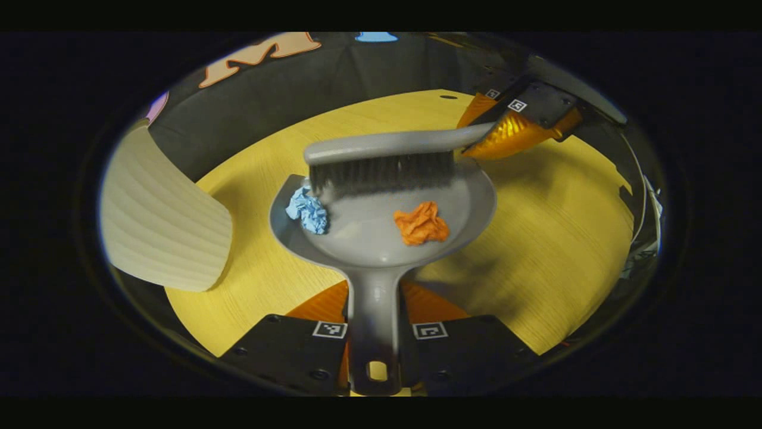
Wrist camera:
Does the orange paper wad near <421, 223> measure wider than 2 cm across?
Yes
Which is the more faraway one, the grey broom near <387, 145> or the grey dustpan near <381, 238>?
The grey dustpan
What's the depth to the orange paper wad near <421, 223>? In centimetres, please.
About 16.6 cm
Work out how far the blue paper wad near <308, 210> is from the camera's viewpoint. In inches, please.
About 7.1 in
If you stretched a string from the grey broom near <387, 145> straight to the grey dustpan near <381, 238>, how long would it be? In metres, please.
About 0.094 m
